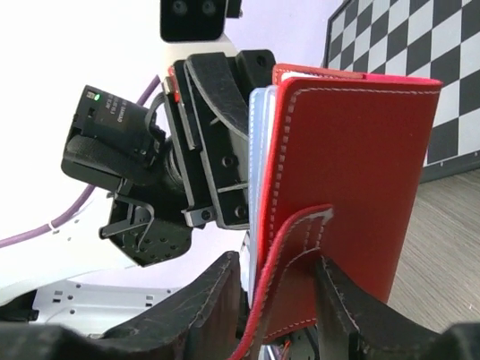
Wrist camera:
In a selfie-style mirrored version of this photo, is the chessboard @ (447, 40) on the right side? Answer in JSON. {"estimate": "no"}
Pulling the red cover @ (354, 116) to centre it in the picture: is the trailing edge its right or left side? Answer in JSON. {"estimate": "right"}
